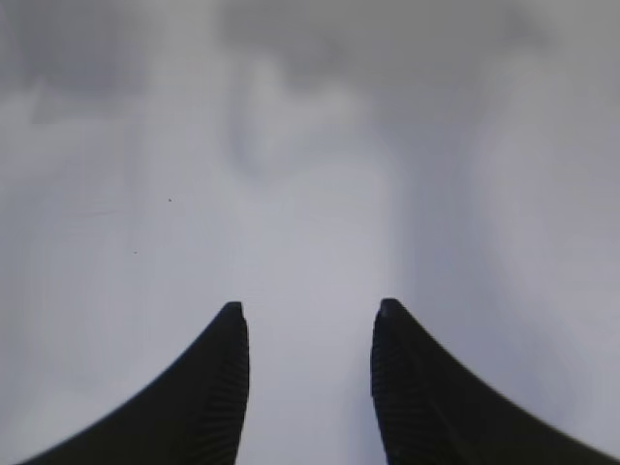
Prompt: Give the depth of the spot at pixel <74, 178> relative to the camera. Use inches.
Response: About 12.1 inches

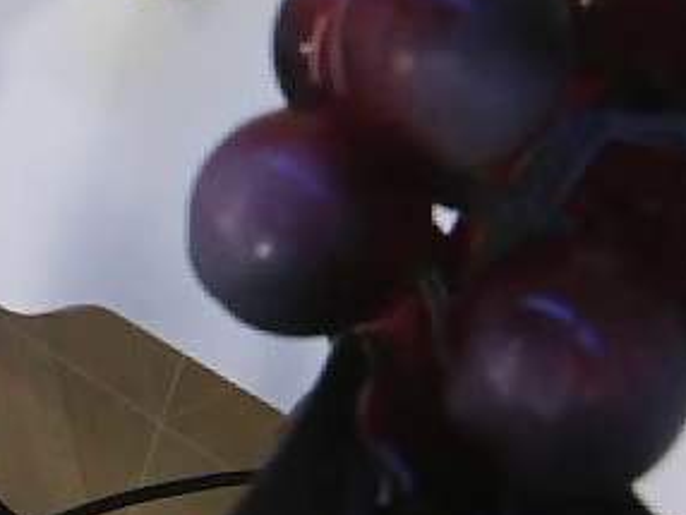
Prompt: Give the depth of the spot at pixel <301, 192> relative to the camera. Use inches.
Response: About 3.5 inches

